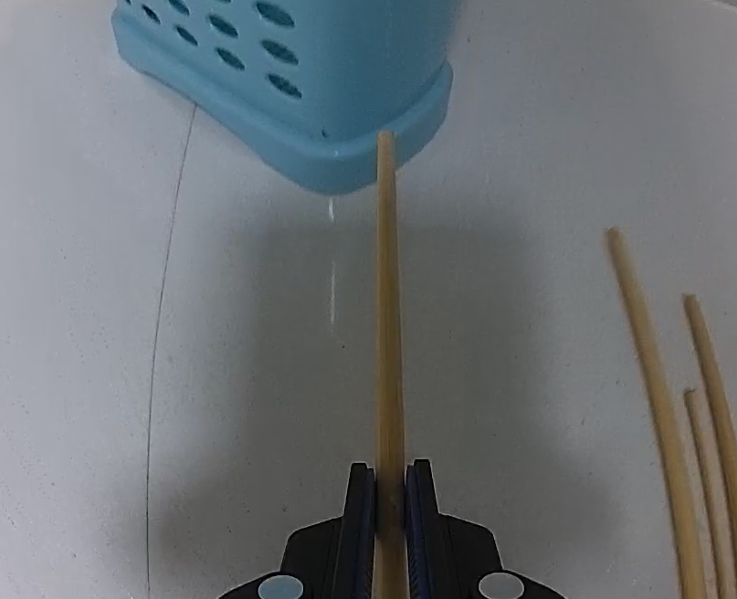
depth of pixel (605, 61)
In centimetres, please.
~25.0 centimetres
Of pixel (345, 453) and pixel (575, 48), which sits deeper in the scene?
pixel (575, 48)
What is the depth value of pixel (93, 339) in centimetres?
~17.2 centimetres
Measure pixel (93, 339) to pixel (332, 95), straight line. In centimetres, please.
~11.0 centimetres
